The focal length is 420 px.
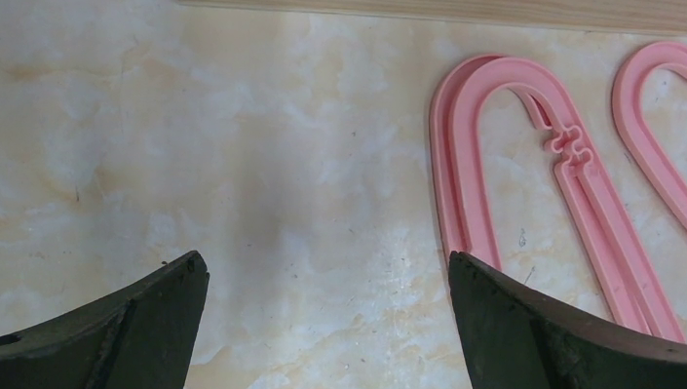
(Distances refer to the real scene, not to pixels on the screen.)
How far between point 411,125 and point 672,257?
201 mm

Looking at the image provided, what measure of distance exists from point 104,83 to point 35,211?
6.7cm

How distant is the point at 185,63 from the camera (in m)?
0.203

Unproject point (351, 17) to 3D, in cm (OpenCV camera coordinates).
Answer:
(0.4, -9.4, 22.5)

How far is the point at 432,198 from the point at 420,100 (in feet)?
0.177

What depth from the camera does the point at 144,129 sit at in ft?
0.649

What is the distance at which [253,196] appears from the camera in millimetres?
211

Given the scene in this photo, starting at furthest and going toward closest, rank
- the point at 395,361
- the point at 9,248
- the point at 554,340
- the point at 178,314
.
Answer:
1. the point at 395,361
2. the point at 9,248
3. the point at 178,314
4. the point at 554,340

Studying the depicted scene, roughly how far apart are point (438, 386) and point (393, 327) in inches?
1.79

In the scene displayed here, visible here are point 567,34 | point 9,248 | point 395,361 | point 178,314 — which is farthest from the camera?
point 567,34

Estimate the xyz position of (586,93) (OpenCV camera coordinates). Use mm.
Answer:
(148, -62, 263)

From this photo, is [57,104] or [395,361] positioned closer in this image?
[57,104]

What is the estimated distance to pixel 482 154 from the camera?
0.803ft

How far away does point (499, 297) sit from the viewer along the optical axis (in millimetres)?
106

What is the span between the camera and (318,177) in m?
0.220

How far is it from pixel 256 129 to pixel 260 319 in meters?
0.096

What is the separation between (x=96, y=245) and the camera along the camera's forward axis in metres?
0.191

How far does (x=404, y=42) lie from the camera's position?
0.764 feet

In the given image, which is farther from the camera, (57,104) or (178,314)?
(57,104)

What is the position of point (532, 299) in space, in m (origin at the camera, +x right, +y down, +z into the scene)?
(0.045, 0.025, 0.100)

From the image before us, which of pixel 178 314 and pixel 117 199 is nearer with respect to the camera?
pixel 178 314

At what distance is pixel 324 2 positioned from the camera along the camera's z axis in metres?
0.212

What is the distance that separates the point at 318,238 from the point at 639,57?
23.2 centimetres
